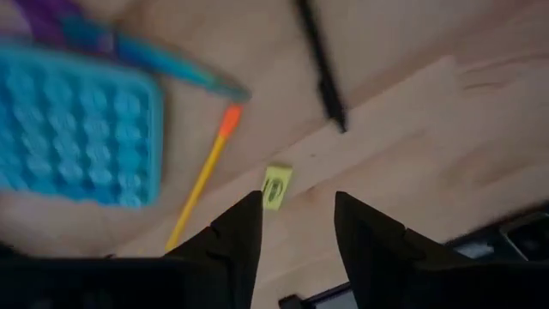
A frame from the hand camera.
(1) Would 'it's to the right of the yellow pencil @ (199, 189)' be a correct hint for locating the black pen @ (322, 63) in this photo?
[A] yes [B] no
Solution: [A] yes
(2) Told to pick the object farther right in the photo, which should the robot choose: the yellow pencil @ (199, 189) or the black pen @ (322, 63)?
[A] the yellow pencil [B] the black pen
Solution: [B] the black pen
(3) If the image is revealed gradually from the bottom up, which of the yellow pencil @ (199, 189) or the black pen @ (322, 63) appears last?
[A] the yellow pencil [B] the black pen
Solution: [B] the black pen
